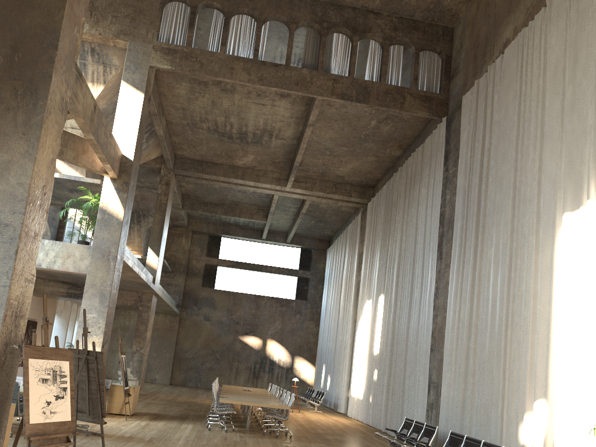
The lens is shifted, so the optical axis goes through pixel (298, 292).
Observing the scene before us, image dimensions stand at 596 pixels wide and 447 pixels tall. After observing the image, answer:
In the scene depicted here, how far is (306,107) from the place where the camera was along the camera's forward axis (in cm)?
1536

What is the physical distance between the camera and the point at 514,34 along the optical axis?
1077cm

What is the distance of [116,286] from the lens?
41.4ft

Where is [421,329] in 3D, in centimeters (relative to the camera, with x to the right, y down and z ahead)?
(322, 96, 1332)

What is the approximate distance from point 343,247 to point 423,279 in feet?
38.0

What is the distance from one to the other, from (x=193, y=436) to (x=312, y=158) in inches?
467

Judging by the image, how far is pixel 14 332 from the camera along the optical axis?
18.4 feet

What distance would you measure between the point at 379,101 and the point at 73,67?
925 centimetres

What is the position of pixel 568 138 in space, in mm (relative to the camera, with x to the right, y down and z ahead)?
(4275, -2442, 8088)

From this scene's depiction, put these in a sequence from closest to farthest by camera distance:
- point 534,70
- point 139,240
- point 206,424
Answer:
point 534,70, point 206,424, point 139,240

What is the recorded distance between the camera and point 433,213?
1350 centimetres

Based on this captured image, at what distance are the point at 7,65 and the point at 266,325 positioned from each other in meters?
24.1

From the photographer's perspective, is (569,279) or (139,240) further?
(139,240)

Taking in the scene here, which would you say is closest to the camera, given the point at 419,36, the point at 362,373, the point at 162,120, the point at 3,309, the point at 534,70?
the point at 3,309

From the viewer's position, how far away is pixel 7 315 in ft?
17.7

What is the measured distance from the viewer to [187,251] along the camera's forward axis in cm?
2896

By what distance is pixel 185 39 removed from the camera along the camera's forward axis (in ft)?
44.6

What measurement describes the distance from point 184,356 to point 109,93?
55.6ft

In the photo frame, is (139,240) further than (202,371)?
No

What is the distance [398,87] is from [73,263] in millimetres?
9653

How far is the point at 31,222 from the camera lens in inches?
223

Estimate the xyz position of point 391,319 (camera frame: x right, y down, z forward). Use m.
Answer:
(2.88, 0.83, 15.69)

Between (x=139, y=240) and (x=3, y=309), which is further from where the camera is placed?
(x=139, y=240)
